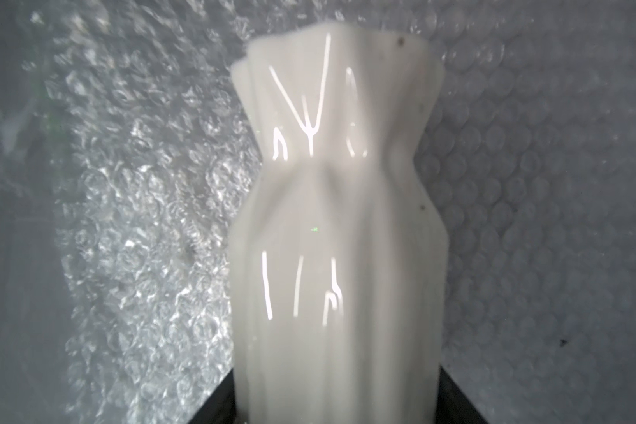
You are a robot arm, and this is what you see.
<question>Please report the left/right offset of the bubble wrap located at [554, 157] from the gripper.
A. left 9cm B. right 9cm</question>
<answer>B</answer>
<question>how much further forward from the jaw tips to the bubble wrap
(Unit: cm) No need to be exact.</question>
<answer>5cm</answer>
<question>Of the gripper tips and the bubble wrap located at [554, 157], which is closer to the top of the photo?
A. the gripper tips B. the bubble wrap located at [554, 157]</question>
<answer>B</answer>
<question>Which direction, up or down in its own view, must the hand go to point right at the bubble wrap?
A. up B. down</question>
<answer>A</answer>
